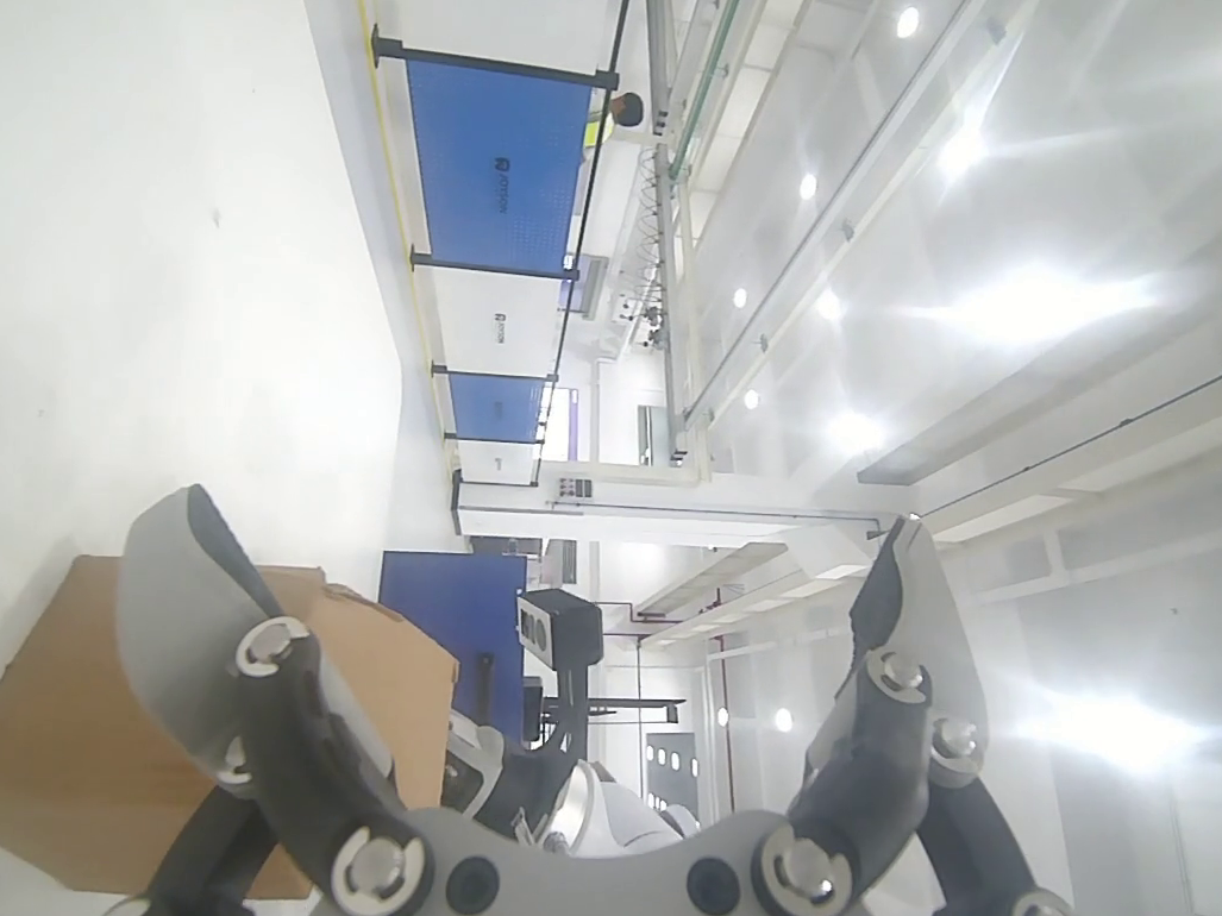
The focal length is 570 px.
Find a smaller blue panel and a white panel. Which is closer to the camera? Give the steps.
Smaller blue panel: at (493, 411), depth ~ 526.4 cm
White panel: at (497, 322), depth ~ 424.9 cm
Compare the depths: 424.9 < 526.4
Closer to the camera: white panel
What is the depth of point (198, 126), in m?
0.23
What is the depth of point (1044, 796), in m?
4.38
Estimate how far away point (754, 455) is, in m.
6.57
